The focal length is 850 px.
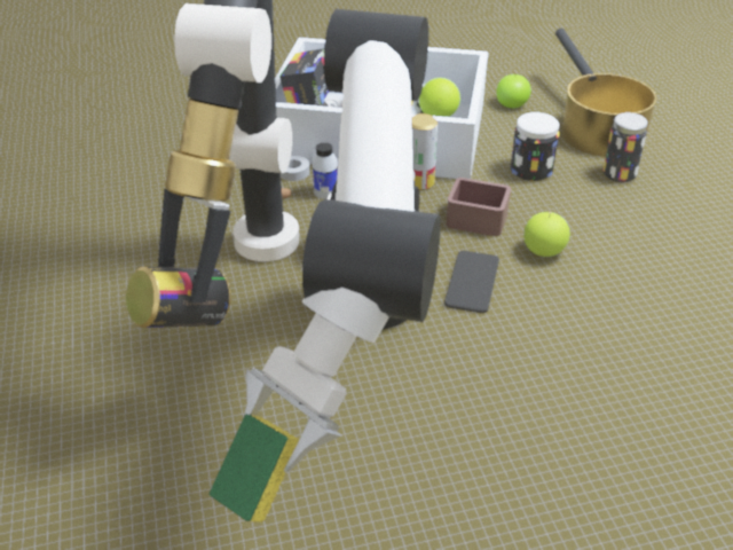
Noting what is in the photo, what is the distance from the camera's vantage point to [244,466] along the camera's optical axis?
0.826m

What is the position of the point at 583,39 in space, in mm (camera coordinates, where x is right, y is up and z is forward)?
(532, 577, 2079)

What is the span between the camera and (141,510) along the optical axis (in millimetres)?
1037

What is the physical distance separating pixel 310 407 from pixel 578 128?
105.1cm

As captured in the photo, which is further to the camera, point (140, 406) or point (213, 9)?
point (140, 406)

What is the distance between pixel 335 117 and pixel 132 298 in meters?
0.660

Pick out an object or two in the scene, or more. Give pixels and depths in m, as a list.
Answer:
- jar [534, 147]: 1.543 m
- pot [599, 96]: 1.756 m
- can [172, 298]: 1.014 m

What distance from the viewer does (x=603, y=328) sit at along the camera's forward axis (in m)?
1.284

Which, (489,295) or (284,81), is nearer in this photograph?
(489,295)

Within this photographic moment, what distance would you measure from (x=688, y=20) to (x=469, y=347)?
4.480 feet

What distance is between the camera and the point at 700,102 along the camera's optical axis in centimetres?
183.0

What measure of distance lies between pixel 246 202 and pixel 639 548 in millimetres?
773

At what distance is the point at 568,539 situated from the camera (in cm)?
100.4

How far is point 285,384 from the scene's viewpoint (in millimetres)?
829

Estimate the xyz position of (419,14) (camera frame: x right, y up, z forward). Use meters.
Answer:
(0.138, 0.677, 2.202)

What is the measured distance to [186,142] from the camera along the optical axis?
39.52 inches

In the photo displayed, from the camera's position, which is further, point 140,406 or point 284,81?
point 284,81

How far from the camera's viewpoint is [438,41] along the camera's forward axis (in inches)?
81.58
